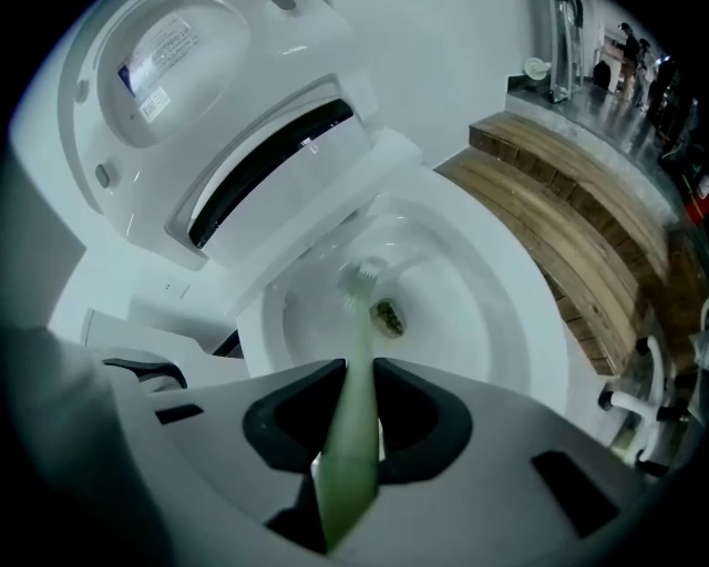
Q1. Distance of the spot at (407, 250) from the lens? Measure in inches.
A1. approximately 12.2 in

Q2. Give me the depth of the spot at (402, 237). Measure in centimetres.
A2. approximately 30.2 cm

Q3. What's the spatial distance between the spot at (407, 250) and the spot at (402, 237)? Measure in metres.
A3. approximately 0.027 m

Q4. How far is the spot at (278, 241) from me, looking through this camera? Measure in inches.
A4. approximately 8.7 in

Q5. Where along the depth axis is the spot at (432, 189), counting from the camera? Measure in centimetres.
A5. approximately 20.2 cm

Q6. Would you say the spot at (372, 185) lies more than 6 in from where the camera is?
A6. yes

